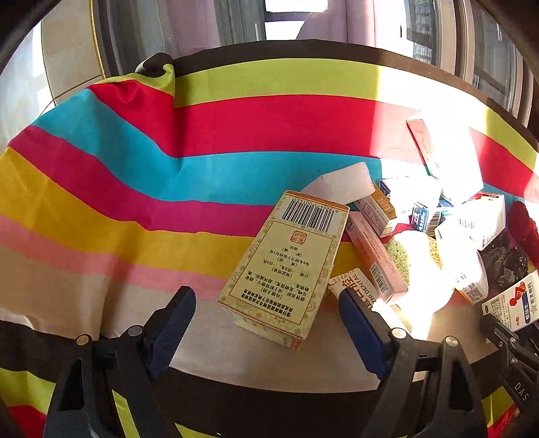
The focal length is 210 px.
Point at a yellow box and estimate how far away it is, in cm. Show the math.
Pixel: (289, 266)
Opposite edges: (248, 248), (328, 281)
Span in pixels = sqrt((328 - 248)^2 + (281 - 248)^2) = 87 px
Actual span ≈ 4.9 cm
Depth = focal length * actual span / span in pixels = 210 * 4.9 / 87 = 11.8 cm
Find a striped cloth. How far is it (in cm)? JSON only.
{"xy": [168, 175], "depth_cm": 22.6}
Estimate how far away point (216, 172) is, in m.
0.228
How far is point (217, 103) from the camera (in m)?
0.191
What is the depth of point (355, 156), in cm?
19.6
